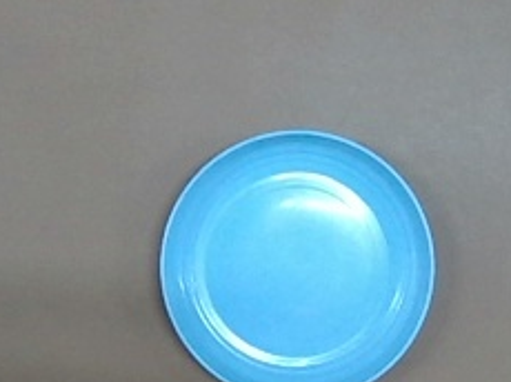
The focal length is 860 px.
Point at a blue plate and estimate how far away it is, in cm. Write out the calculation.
Location: (298, 245)
Opposite edges: (161, 267), (434, 267)
Apparent size = 434 − 161 = 273 px
Real size ≈ 19.7 cm
Distance from the camera = focal length × real size ÷ apparent size = 860 × 19.7 ÷ 273 = 62.1 cm
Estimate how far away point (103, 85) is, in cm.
63.6
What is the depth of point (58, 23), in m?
0.64
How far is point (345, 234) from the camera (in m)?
0.64
